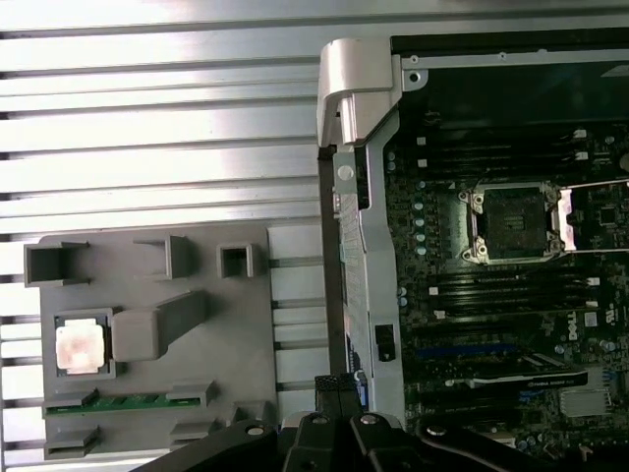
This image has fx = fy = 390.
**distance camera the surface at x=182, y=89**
38.3 centimeters

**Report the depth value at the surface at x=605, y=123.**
36.7 centimeters

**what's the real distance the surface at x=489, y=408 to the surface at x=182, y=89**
42.2 centimeters

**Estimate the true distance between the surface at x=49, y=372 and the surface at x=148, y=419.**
10.4 centimeters

